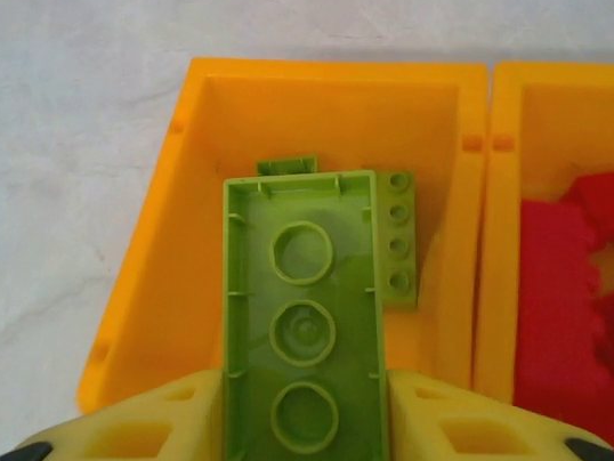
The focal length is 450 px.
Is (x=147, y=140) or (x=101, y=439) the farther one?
(x=147, y=140)

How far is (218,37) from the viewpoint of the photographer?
0.298 metres

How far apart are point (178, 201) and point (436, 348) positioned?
0.108 m

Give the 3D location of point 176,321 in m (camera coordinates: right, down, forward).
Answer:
(-0.054, 0.037, 0.183)

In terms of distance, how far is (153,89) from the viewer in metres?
0.292

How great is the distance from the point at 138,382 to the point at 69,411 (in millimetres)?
93

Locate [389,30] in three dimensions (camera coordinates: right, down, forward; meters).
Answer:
(0.051, -0.123, 0.273)

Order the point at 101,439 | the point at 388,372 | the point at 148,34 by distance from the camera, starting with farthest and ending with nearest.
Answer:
the point at 148,34, the point at 388,372, the point at 101,439

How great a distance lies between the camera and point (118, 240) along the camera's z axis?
0.256 m

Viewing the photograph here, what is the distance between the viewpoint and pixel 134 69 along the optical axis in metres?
0.302

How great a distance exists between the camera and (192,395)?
0.260 ft

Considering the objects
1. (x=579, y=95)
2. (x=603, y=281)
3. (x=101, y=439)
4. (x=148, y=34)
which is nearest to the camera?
(x=101, y=439)

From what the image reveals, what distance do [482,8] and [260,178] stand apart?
0.241 metres

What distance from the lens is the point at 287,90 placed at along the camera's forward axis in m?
0.182

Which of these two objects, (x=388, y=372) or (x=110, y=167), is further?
(x=110, y=167)

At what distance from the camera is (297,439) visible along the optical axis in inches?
3.35

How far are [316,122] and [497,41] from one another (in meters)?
0.135

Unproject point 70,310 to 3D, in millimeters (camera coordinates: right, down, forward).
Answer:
(-131, 45, 245)

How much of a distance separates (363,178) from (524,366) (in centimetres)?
8.1

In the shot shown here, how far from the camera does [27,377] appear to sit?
23.6 cm

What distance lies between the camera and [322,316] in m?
0.089

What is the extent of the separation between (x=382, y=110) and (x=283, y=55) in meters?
0.128

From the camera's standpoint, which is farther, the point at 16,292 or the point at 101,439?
the point at 16,292
